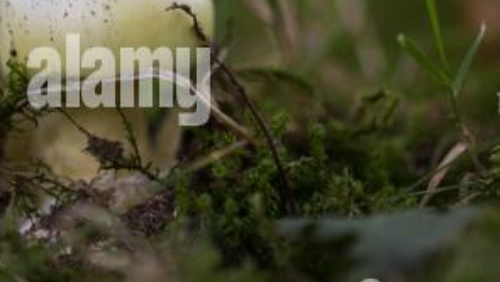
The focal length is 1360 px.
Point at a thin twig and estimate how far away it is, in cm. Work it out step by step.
Pixel: (248, 106)
Edges: (185, 4), (295, 211)
Span in the image = √((295 - 185)² + (211 - 4)²) = 234 px
Real span ≈ 5.0 cm
Depth = focal length · real span / span in the image = 1360 · 5.0 / 234 = 29.1 cm
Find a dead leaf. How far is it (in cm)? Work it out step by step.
Pixel: (443, 170)
Edges: (421, 206), (463, 141)
Span in the image = √((463 - 421)² + (206 - 141)²) = 77 px
Real span ≈ 1.7 cm
Depth = focal length · real span / span in the image = 1360 · 1.7 / 77 = 30.0 cm
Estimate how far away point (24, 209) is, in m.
0.300
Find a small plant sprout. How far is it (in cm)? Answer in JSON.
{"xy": [431, 5], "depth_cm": 29.5}
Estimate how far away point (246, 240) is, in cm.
28.0
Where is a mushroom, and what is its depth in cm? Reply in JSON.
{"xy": [104, 11], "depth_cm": 30.3}
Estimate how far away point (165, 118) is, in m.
0.333
